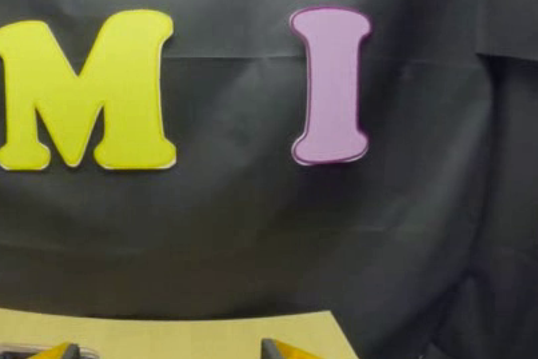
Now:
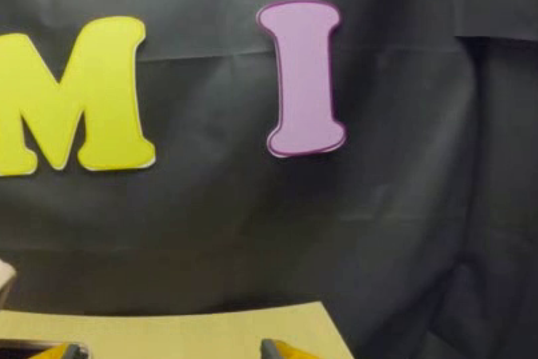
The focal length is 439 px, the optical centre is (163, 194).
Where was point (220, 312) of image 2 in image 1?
[230, 319]
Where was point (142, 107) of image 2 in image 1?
[164, 106]
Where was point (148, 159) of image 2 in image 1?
[168, 160]
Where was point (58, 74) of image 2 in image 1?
[77, 66]
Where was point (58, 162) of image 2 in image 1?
[72, 158]
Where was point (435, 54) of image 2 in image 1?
[457, 70]
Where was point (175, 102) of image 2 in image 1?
[199, 102]
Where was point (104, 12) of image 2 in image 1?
[130, 5]
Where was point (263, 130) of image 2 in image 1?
[288, 136]
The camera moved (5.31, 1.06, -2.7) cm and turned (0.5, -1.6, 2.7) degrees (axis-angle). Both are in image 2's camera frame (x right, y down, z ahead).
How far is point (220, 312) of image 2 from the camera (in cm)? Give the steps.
Match in image 1: (230, 319)
Lens distortion: too large to triangulate
Estimated depth ≈ 92.5 cm
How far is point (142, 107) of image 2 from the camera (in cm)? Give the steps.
Match in image 1: (164, 106)
Lens distortion: too large to triangulate
Estimated depth ≈ 78.6 cm
